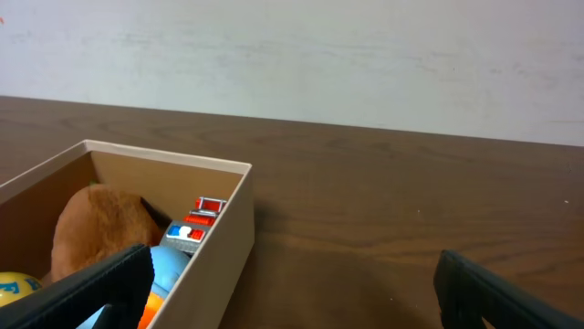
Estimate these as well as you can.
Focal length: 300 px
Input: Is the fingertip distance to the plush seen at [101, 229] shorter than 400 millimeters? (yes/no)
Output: yes
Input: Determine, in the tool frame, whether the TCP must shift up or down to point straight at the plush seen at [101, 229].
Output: To aim directly at the plush seen at [101, 229], the end effector must shift, in its own frame, down.
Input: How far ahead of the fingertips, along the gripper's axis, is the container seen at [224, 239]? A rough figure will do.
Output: Roughly 11 centimeters.
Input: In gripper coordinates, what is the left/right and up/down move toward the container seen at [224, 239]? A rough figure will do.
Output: You'd move 5 centimeters to the left and 7 centimeters down.
